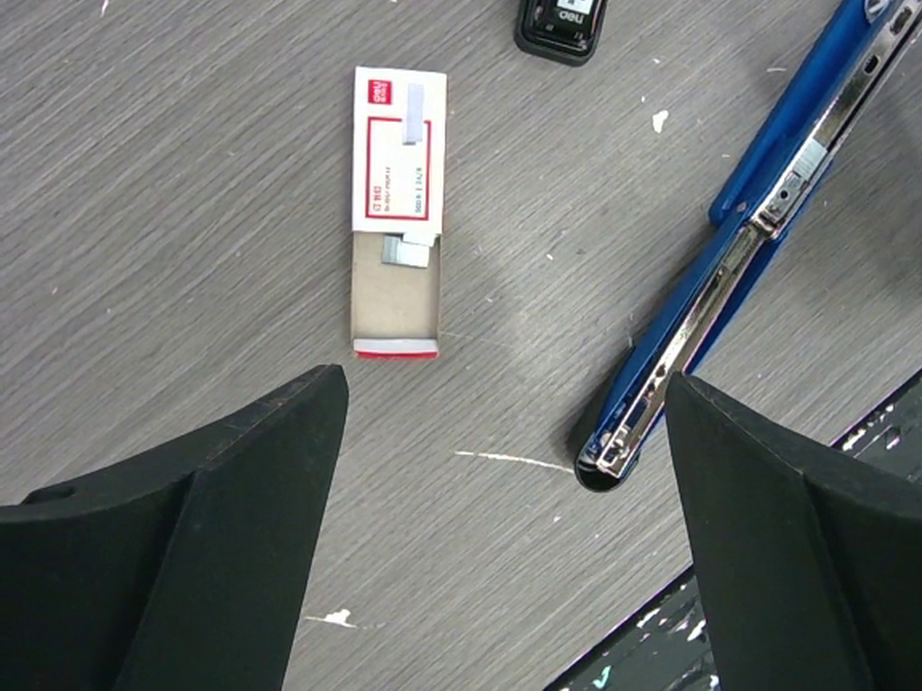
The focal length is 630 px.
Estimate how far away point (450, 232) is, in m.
0.28
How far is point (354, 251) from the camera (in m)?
0.28
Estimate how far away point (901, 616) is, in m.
0.06
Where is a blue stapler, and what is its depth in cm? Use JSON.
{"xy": [884, 11], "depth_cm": 29.0}
